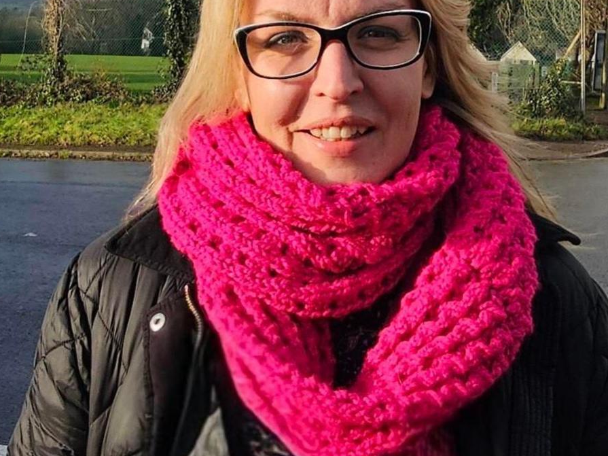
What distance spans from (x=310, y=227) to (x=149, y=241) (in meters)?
0.32

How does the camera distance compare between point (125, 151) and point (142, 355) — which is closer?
point (142, 355)

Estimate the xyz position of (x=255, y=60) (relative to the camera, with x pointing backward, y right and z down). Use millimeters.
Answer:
(-1687, -85, -296)

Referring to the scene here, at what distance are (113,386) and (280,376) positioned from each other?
0.30m

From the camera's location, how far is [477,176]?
175 cm

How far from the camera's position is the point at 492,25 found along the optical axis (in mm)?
20690

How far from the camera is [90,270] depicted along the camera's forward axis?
175 cm

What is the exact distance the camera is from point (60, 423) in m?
1.71

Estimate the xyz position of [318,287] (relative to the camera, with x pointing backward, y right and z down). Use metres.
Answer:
(-1.61, 0.03, 0.10)

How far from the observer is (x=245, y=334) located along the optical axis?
156 cm

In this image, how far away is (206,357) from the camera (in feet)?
5.25

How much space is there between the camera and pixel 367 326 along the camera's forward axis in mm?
1707

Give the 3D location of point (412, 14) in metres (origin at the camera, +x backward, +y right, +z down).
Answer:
(-1.63, 0.19, -0.37)

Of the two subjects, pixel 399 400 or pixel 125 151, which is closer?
pixel 399 400

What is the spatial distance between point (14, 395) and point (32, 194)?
7.01 m

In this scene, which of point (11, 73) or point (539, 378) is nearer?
point (539, 378)

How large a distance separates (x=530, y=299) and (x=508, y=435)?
0.22 m

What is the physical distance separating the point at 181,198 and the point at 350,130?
0.33m

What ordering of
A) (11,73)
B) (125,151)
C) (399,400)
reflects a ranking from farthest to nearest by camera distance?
(11,73) > (125,151) > (399,400)

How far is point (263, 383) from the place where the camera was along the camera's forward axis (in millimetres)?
1550

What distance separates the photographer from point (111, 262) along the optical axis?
1.73m

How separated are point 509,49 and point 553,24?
116 inches

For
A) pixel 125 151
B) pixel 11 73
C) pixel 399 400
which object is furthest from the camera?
pixel 11 73
